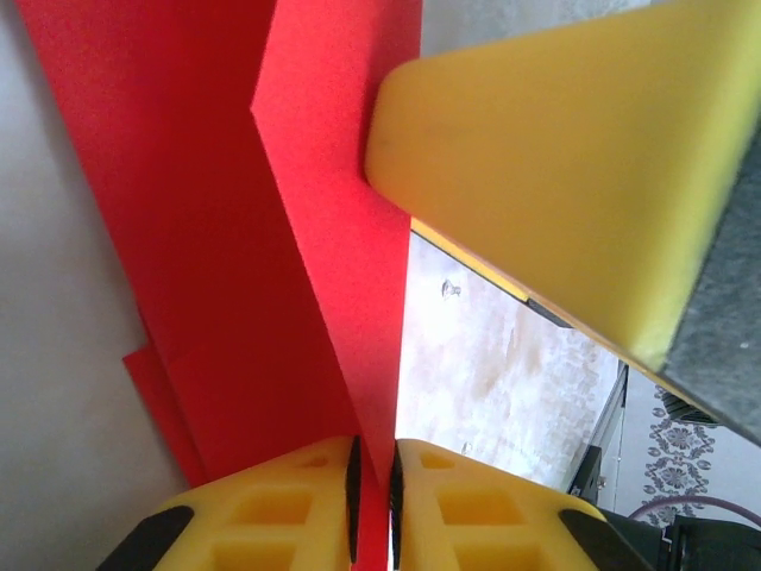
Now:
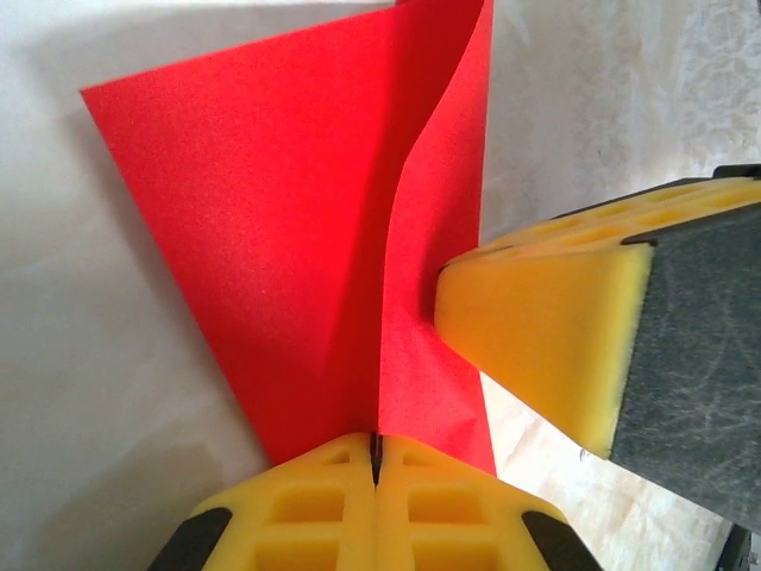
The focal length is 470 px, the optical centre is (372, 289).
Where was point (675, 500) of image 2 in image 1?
[539, 398]
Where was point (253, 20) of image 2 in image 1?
out of view
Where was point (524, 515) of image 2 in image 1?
on the gripper
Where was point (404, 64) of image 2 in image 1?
out of view
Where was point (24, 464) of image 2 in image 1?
out of view
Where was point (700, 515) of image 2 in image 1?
[560, 426]
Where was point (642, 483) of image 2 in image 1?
[508, 361]
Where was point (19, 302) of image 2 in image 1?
out of view
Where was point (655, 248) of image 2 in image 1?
out of view
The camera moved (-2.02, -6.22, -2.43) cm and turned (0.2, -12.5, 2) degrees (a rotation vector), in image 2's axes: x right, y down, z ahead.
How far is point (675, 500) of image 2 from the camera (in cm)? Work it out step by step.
Match in image 1: (539, 398)
Lens distortion: small
Without the rotation = (539, 398) rotated by (-0.2, 12.5, -2) degrees = (671, 404)
Disparity in y = 404 - 500 = -96 px
Pixels from centre = 404 - 289 = 115 px
Depth = (focal length * move down - pixels from centre * move ahead) / disparity = (470 * (-6.22) - 115 * (-2.43)) / (-96) = (-2923.4 - (-279.45)) / (-96) = -2643.95 / (-96) = 27.5 cm
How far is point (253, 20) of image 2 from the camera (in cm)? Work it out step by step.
Match in image 1: out of view, so can't triangulate
Depth ~ 7.3 cm
